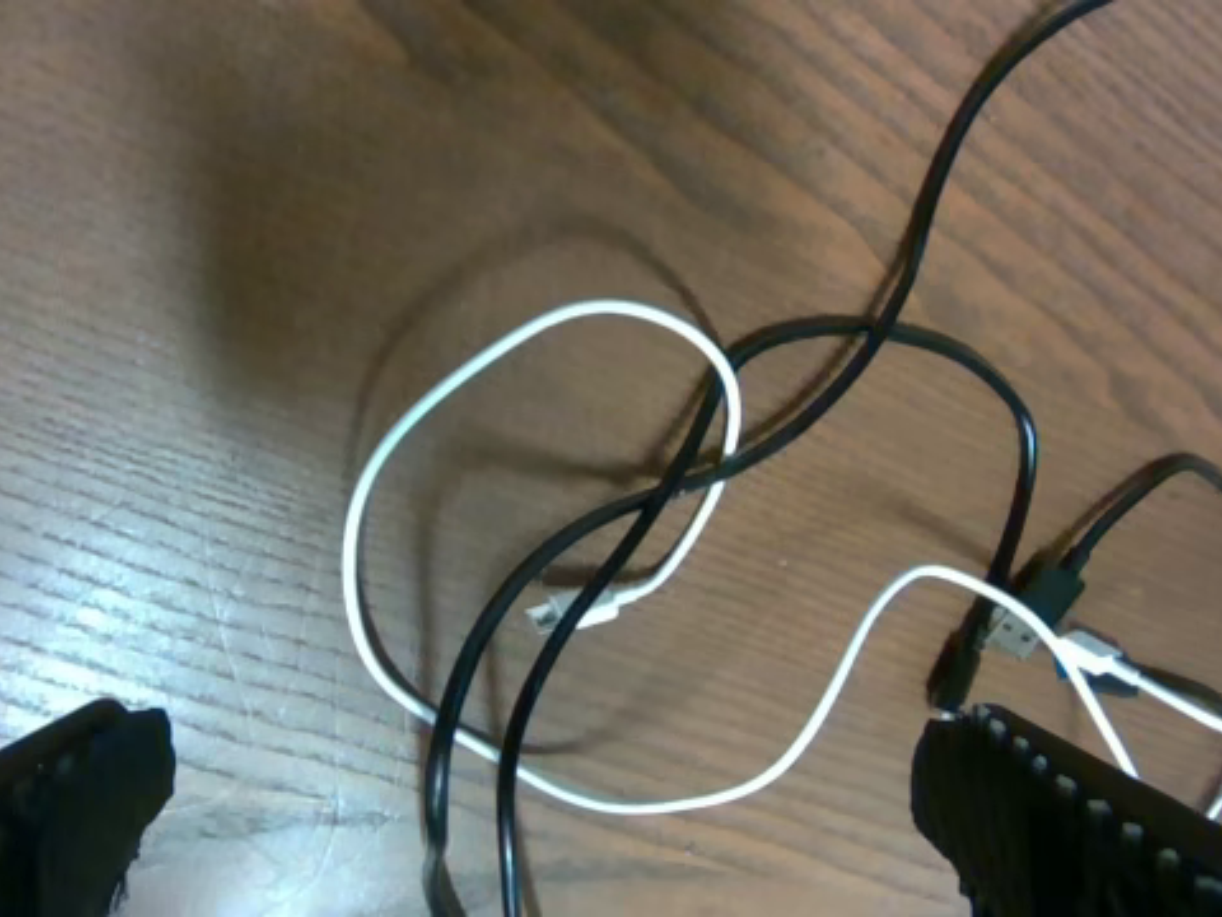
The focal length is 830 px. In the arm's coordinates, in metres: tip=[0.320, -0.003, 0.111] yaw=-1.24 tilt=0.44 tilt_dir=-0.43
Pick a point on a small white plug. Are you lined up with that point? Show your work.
Small white plug: pixel (546, 615)
Spot straight below the gripper: (395, 525)
Gap right in the image: about 0.040 m
Gap up in the image: about -0.028 m
Image right, in the arm's axes = (cos(yaw), sin(yaw)) = (cos(-1.24), sin(-1.24)) = (0.325, -0.946)
Image up, in the arm's axes = (-sin(yaw), cos(yaw)) = (0.946, 0.325)
Move = gap right * image right + gap up * image up = 0.040 * (0.325, -0.946) + (-0.028) * (0.946, 0.325) = (-0.013, -0.047) m
Goal = tip + move = (0.320, -0.003) + (-0.013, -0.047) = (0.307, -0.050) m
Distance to move = sqrt((-0.013)^2 + (-0.047)^2) = 0.049 m
Lined up (within 0.02 m)? 0.049 >= 0.02, so no
